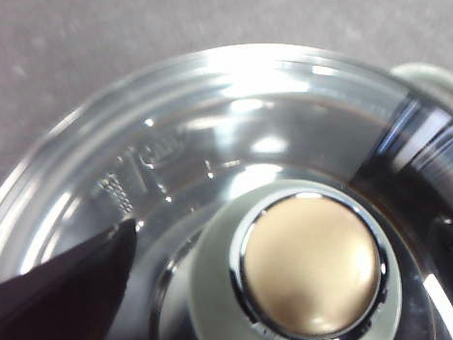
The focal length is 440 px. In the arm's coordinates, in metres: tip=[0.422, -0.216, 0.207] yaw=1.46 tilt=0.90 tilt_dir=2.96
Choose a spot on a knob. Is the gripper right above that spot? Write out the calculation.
Knob: at (308, 263)
Going straight down, the gripper lands at: (285, 231)
Error right in the image ≈ 0.006 m
Error up in the image ≈ -0.010 m
Image right, in the arm's axes = (cos(yaw), sin(yaw)) = (cos(1.46), sin(1.46)) = (0.111, 0.994)
Image up, in the arm's axes = (-sin(yaw), cos(yaw)) = (-0.994, 0.111)
Move = error right · image right + error up · image up = 0.006 · (0.111, 0.994) + (-0.010) · (-0.994, 0.111) = (0.011, 0.005) m
Goal = tip + move = (0.422, -0.216) + (0.011, 0.005) = (0.433, -0.211) m
Distance to move = √(0.011² + 0.005²) = 0.012 m
Lined up (within 0.02 m)? 0.012 < 0.02, so yes
